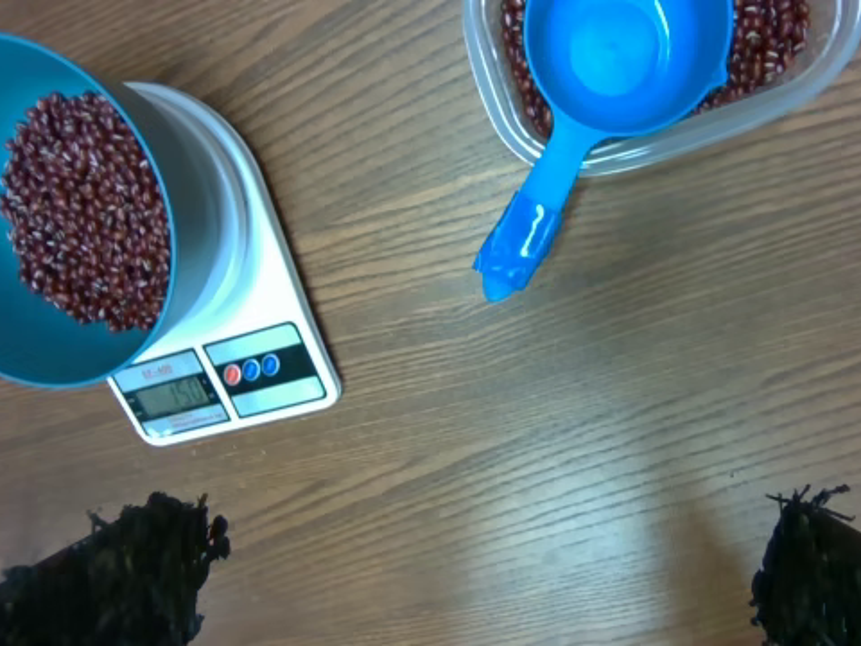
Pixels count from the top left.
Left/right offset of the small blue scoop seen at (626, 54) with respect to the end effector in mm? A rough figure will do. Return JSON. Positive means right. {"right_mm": 60}
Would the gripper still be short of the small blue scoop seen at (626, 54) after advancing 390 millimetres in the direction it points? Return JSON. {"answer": false}
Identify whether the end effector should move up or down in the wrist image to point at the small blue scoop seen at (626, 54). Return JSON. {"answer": "up"}
